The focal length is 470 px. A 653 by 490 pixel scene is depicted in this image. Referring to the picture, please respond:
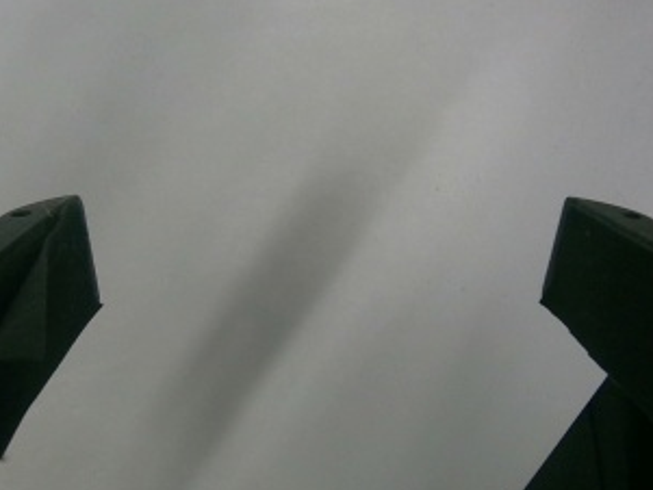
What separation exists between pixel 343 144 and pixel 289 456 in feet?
0.392

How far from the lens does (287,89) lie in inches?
6.37

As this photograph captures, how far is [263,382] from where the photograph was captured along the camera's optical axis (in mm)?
175

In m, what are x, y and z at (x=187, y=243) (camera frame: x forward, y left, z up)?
(0.165, 0.049, 0.000)

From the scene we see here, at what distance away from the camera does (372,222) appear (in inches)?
6.77

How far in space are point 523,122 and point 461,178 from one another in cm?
3.0

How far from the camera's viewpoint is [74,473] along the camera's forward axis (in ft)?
0.561

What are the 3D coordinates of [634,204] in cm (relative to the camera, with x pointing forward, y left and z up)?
(18.3, -11.6, 1.5)

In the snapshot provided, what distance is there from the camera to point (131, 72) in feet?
0.507

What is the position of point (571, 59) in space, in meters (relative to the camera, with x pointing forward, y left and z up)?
(0.173, -0.088, 0.067)

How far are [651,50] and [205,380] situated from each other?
0.203m

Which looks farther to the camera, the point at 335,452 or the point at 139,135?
the point at 335,452

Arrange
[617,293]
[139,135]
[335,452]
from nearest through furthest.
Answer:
[617,293], [139,135], [335,452]

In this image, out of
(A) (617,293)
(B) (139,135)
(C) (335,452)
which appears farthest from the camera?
(C) (335,452)

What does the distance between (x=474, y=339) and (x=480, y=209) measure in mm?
50

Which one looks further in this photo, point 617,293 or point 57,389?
point 57,389

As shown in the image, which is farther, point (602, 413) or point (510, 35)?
point (602, 413)

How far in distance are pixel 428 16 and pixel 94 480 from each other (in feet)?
0.684

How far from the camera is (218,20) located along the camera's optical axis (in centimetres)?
15.6

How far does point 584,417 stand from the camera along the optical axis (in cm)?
19.3

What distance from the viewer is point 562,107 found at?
175mm

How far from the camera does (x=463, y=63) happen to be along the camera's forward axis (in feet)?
0.552

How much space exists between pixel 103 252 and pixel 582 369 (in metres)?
0.187
